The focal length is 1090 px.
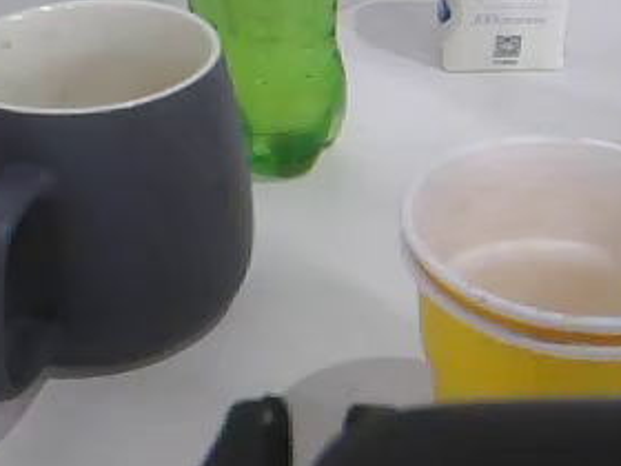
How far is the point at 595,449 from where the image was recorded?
0.082 meters

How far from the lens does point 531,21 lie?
0.482 metres

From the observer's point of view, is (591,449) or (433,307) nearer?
(591,449)

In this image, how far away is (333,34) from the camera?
409 millimetres

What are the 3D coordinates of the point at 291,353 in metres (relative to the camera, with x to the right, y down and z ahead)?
(-0.006, 0.036, 0.329)

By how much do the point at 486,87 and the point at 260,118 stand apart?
0.422ft

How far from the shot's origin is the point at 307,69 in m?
0.401

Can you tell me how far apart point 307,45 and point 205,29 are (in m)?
0.072

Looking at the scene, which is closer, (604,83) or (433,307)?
(433,307)

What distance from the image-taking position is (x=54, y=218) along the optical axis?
290 mm

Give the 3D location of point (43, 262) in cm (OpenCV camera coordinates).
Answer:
(-7.3, 0.8, 29.6)

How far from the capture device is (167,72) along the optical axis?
0.346 metres

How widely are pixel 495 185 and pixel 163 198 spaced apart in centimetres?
9.3

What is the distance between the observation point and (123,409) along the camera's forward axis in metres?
0.310

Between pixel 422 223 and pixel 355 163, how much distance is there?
0.181 metres

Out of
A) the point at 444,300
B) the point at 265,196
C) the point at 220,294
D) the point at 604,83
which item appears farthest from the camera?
the point at 604,83

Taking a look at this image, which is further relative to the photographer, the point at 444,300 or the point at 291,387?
the point at 291,387

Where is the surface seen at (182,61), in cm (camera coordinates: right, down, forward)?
(-4.0, -5.4, 34.1)

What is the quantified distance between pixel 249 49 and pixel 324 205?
0.063 m

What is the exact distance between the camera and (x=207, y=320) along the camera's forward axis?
1.094ft

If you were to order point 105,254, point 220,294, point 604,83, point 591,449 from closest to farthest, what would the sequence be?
point 591,449
point 105,254
point 220,294
point 604,83

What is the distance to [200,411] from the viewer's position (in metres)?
0.309

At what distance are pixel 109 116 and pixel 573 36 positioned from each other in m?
0.313
